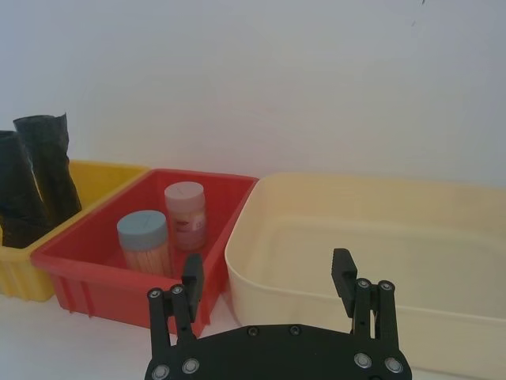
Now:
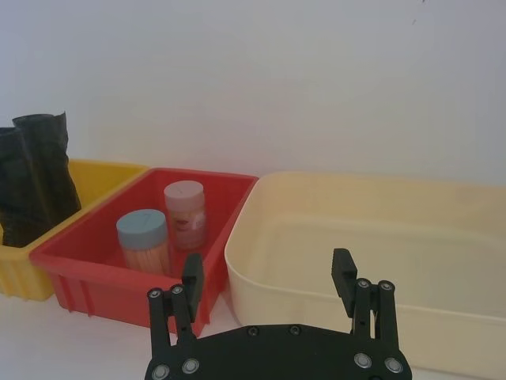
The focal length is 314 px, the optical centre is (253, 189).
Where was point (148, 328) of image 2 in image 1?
[148, 329]
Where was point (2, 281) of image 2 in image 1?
[3, 282]
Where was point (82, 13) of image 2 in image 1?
[83, 14]
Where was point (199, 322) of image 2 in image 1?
[199, 322]
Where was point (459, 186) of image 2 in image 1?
[459, 187]
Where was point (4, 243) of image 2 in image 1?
[4, 244]
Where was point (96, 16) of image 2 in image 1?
[96, 18]
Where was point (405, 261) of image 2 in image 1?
[404, 262]
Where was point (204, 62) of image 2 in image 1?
[204, 63]
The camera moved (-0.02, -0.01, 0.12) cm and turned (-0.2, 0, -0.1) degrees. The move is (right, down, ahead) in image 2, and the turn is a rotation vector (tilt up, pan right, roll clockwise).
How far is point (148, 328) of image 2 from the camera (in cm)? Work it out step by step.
Match in image 1: (148, 329)
Lens distortion: small
With the camera's turn undone = (148, 329) rotated by (0.2, 0, 0.1) degrees = (148, 328)
Disparity in x = 148 - 148 = 0 px, too small to triangulate
Depth by eye ≈ 30.2 cm
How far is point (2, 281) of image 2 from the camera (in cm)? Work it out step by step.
Match in image 1: (3, 282)
Lens distortion: small
With the camera's turn undone = (3, 282) rotated by (0.2, 0, 0.1) degrees = (3, 280)
Disparity in x = 3 - 2 = 1 px, too small to triangulate
Depth by eye ≈ 33.0 cm
